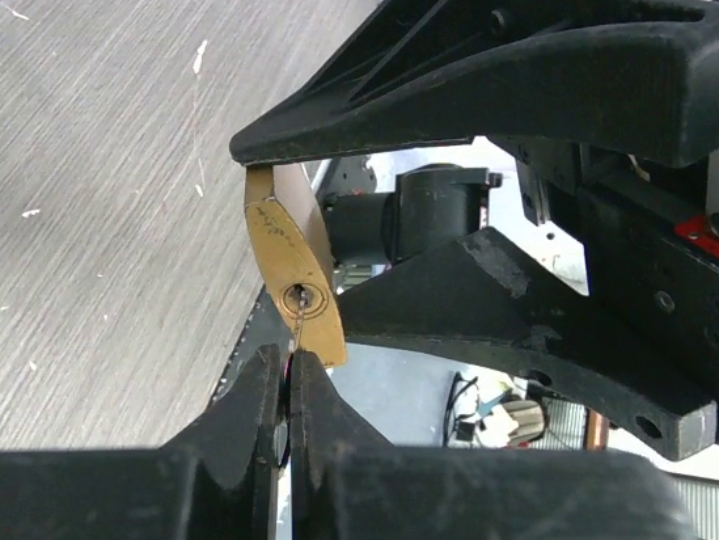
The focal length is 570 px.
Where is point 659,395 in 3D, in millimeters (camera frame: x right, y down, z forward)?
(74, 32, 150)

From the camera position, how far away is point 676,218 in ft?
0.457

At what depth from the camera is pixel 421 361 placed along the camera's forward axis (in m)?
0.726

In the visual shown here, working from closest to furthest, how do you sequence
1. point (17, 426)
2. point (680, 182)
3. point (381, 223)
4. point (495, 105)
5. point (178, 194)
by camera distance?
point (495, 105)
point (680, 182)
point (17, 426)
point (178, 194)
point (381, 223)

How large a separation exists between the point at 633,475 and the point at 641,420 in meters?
0.137

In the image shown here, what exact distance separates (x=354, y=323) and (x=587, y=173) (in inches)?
3.38

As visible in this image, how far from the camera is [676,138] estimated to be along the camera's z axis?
0.321 ft

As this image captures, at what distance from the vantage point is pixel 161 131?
0.343 m

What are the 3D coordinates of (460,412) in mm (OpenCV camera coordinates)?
(142, 205, 831)

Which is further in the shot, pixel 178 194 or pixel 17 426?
pixel 178 194

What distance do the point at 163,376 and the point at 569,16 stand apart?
0.300 metres

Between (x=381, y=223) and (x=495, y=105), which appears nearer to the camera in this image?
(x=495, y=105)

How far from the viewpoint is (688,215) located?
5.47 inches

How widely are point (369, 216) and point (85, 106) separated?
0.806 feet

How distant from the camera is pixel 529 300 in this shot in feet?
0.605

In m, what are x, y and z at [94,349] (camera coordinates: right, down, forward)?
(-0.147, 0.044, 0.297)

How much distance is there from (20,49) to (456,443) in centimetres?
72.7

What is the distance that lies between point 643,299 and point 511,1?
0.265ft

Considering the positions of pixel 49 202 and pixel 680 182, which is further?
pixel 49 202

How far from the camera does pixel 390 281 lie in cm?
21.0

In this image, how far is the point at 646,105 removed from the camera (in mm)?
99

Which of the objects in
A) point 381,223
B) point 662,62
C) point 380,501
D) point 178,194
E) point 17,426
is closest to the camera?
point 380,501

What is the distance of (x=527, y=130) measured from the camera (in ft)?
0.397
